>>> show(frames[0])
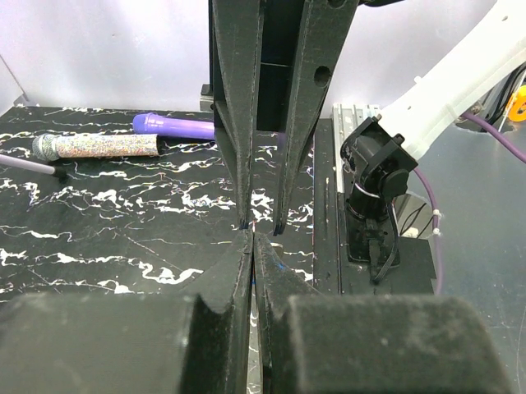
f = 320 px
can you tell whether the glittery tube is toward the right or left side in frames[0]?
left
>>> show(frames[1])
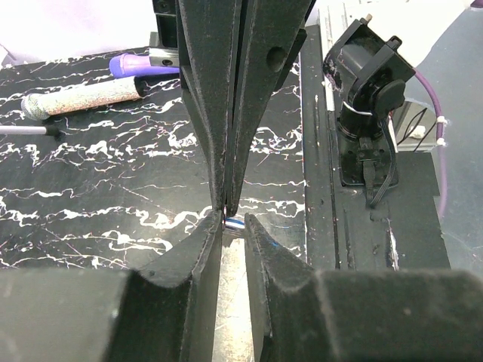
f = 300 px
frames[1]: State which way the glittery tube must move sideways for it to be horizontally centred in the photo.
right
